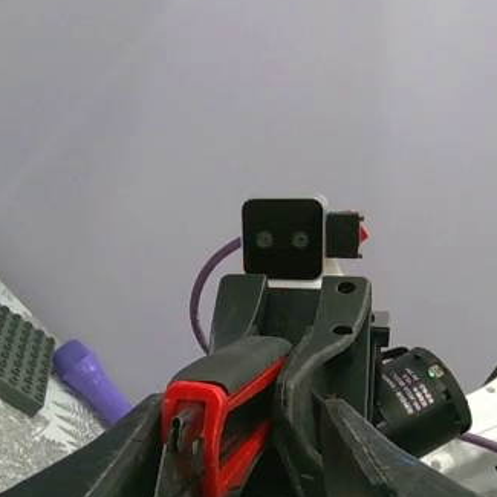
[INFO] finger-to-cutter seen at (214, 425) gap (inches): 1.4
